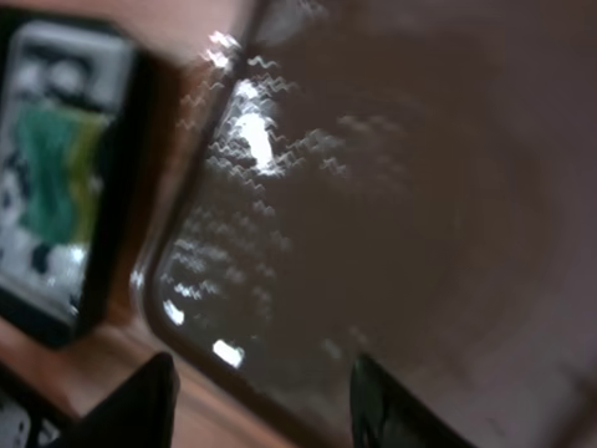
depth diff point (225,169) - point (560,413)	62mm
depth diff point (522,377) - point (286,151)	-42mm
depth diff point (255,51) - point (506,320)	45mm
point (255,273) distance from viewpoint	292mm
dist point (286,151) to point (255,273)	90mm
